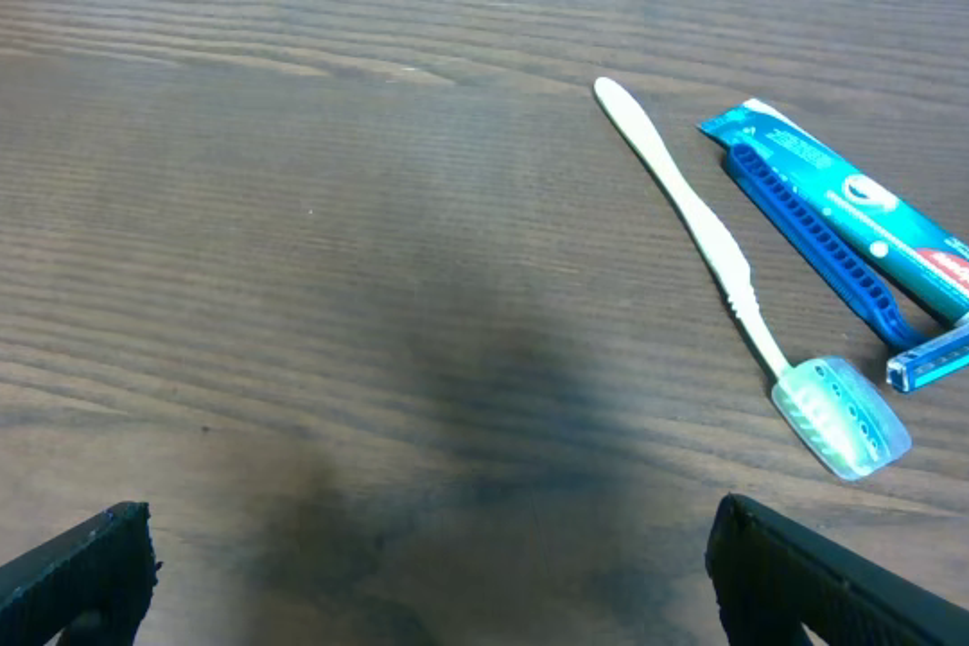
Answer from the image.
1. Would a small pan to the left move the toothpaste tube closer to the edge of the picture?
yes
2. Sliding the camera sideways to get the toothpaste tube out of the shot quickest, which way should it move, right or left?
left
